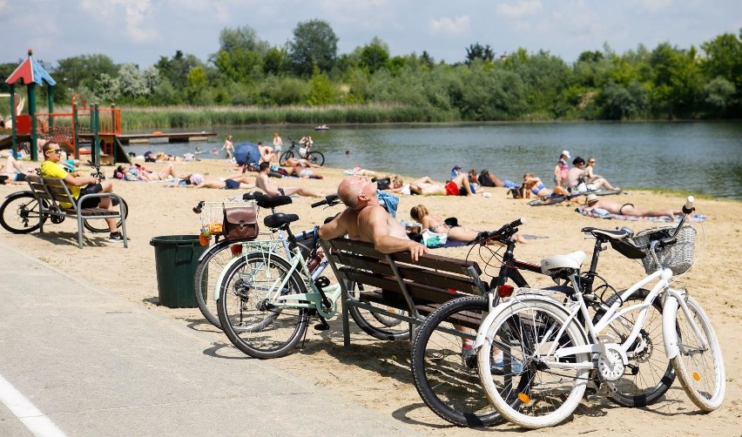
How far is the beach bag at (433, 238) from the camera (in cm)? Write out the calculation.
Endpoints: (422, 238), (447, 238)
Actual size ≈ 35.1 cm
Size in the image = 447 − 422 = 25 px
Focal length ≈ 910 px
Depth = focal length × actual size / size in the image = 910 × 35.1 / 25 = 1277.6 cm
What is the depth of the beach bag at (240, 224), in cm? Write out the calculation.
Endpoints: (222, 224), (258, 224)
Actual size ≈ 26.2 cm
Size in the image = 258 − 222 = 36 px
Depth = focal length × actual size / size in the image = 910 × 26.2 / 36 = 662.3 cm
